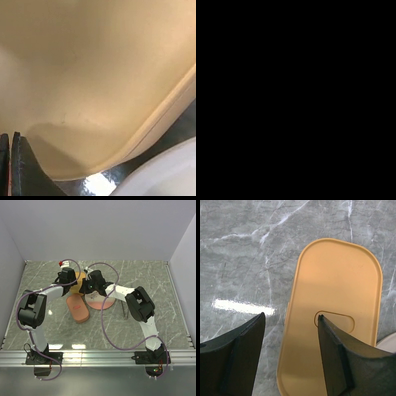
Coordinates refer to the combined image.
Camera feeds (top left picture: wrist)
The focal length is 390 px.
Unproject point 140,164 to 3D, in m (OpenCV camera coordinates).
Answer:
(0.019, 0.031, 0.188)

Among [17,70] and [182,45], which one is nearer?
[182,45]

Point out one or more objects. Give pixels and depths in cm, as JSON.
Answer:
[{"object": "lunch box", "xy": [116, 28], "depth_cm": 14.2}]

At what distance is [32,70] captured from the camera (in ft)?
0.503

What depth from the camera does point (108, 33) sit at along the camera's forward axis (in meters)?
0.143

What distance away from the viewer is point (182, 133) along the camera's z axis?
7.20 inches

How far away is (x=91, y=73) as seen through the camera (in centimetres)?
14.5

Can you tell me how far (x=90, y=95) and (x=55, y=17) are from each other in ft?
0.109

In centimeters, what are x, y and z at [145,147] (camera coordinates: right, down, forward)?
(1.7, 1.8, 15.1)

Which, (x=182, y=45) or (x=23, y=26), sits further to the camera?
(x=23, y=26)

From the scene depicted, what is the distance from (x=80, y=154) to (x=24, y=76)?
3.8 cm

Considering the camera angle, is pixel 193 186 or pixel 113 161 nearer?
pixel 113 161

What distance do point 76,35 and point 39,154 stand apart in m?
0.047

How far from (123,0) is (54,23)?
27 mm

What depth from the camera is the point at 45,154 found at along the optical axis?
5.90 inches

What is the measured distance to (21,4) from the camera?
156 millimetres

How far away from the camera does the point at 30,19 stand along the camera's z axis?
154 mm

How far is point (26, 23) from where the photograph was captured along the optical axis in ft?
0.508
